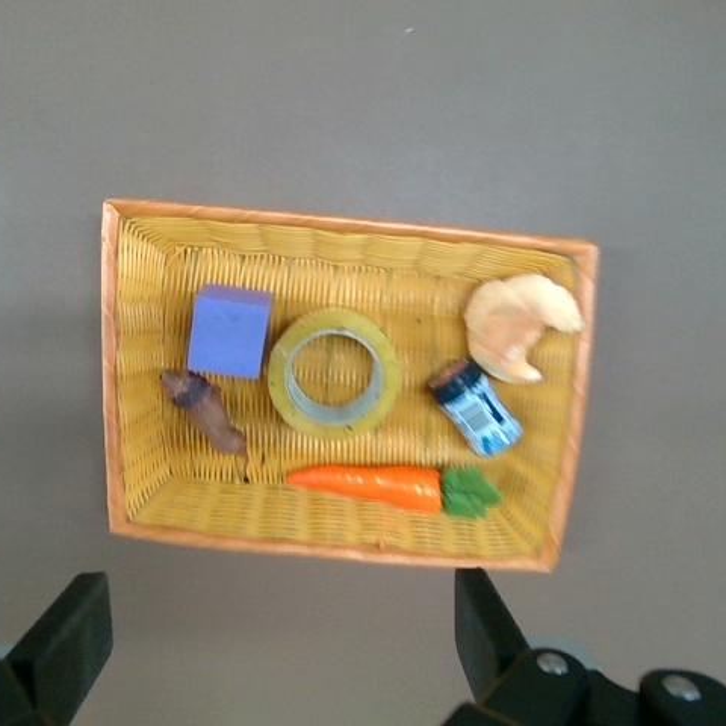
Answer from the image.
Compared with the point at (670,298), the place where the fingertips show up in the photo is lower.
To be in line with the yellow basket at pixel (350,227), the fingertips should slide 3.5 centimeters right.
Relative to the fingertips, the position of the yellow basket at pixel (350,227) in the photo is higher.
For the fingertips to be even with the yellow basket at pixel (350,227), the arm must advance 30.2 centimeters.
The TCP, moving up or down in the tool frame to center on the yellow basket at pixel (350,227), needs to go 13.1 centimeters up.
